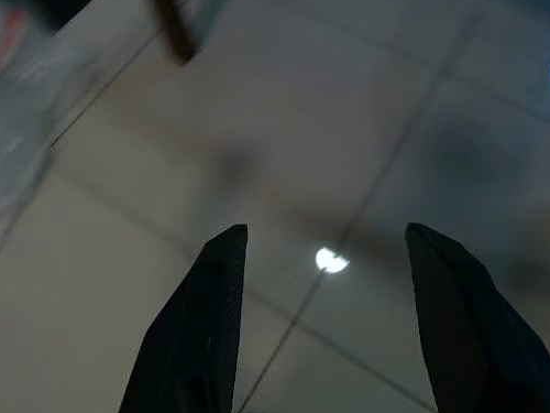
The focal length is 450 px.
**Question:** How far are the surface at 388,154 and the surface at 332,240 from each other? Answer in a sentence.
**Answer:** That's roughly 199 mm.

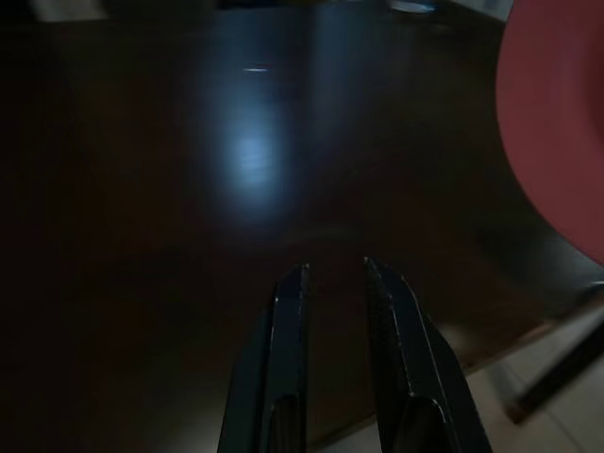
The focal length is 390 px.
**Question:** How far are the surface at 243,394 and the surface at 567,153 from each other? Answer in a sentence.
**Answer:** That's roughly 214 mm.

